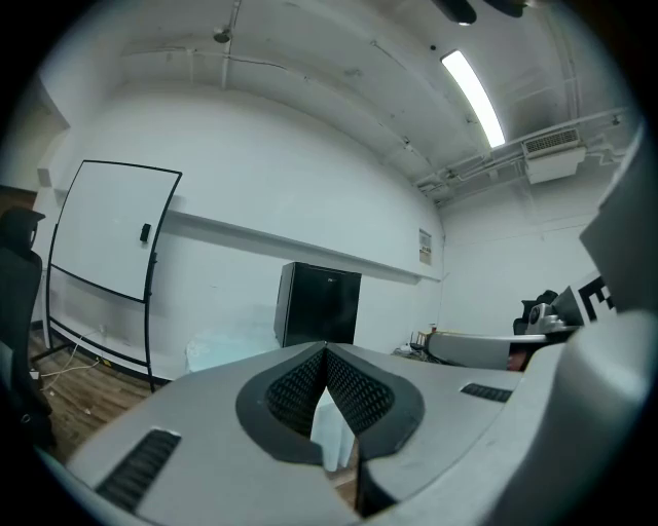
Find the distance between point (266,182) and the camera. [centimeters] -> 116.3 cm from the camera.
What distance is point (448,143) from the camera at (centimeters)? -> Close to 153.1 cm.
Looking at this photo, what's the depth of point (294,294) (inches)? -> 28.6 in from the camera.
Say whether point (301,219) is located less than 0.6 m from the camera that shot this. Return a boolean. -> false
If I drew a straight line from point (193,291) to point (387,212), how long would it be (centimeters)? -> 215.6 cm or so.
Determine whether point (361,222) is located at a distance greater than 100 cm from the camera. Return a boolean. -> true
